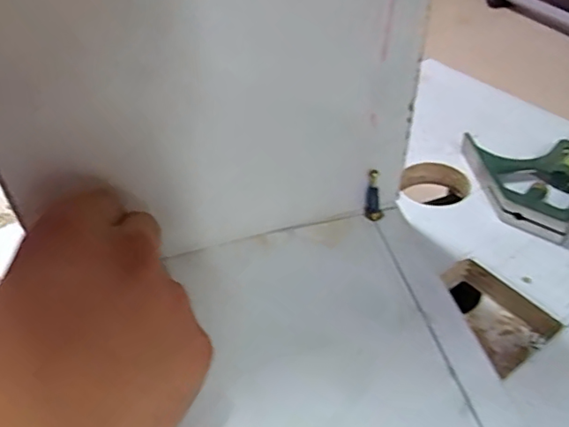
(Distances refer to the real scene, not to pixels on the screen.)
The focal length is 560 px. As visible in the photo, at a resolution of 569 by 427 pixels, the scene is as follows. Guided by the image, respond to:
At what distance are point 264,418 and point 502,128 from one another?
1.028 ft

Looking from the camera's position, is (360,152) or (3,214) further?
(3,214)

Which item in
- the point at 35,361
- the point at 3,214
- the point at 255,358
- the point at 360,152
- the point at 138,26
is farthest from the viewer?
the point at 3,214

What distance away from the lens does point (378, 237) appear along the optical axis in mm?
319

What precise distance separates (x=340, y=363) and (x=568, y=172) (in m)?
0.217

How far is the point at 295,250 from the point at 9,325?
0.157m

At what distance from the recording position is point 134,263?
0.669ft

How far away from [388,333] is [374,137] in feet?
0.337

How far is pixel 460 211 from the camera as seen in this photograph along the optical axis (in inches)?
14.16

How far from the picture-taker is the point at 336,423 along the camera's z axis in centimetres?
23.6

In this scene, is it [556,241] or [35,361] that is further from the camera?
[556,241]

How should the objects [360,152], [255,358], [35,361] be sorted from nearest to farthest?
[35,361] < [255,358] < [360,152]

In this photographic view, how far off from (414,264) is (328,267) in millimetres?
47

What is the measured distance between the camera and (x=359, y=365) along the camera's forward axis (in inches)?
10.13

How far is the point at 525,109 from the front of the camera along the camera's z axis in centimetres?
43.8

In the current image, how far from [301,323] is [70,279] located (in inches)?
4.63

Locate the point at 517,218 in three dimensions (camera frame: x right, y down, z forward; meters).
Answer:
(0.145, 0.003, 0.341)

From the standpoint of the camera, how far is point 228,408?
242 mm

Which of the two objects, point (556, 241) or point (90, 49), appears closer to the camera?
point (90, 49)

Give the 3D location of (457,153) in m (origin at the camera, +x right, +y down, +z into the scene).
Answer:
(0.128, -0.045, 0.407)

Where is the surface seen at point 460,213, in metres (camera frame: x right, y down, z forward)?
(0.114, 0.000, 0.357)

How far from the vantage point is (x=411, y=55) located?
10.53 inches

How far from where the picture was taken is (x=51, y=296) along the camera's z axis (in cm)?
19.9
